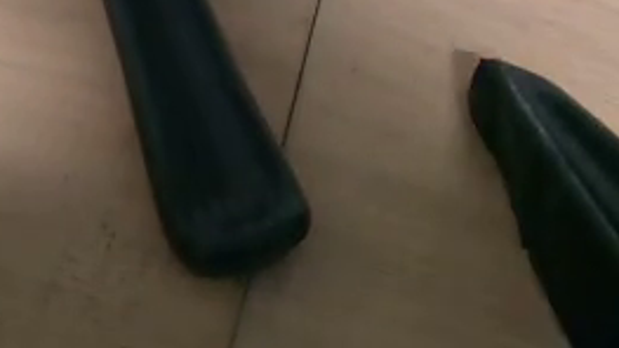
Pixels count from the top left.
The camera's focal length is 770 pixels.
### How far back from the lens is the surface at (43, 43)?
approx. 13.6 centimeters

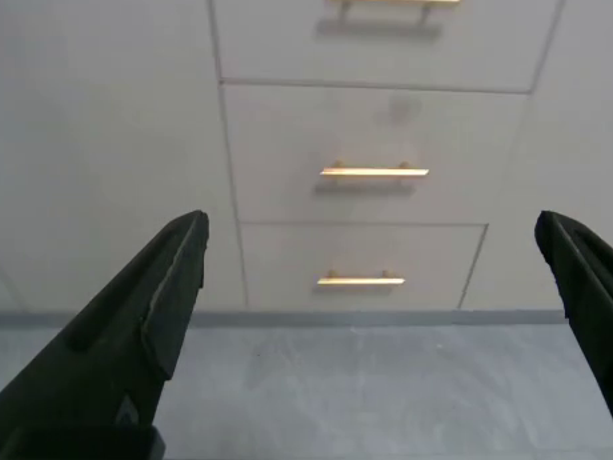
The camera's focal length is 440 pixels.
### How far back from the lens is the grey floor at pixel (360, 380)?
approx. 79.6 centimeters

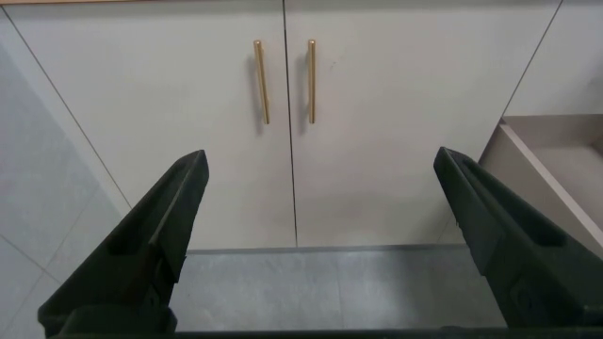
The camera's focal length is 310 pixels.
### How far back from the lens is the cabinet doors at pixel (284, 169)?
approx. 63.5 centimeters

